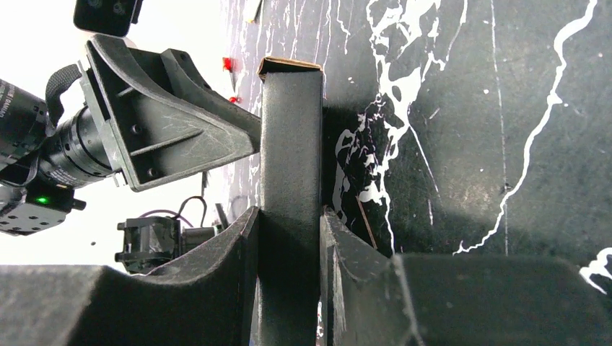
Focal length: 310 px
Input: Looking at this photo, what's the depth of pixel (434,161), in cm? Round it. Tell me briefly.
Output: The distance from the camera to pixel (434,161) is 12 cm.
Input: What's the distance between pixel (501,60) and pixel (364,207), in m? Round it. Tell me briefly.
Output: Pixel (501,60) and pixel (364,207) are 0.09 m apart.
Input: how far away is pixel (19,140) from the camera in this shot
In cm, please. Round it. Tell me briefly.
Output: Looking through the camera, pixel (19,140) is about 22 cm away.
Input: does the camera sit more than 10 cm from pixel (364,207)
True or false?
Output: true
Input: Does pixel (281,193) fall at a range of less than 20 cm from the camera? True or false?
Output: true
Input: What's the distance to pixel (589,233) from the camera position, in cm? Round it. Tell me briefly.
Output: The estimated depth of pixel (589,233) from the camera is 8 cm.
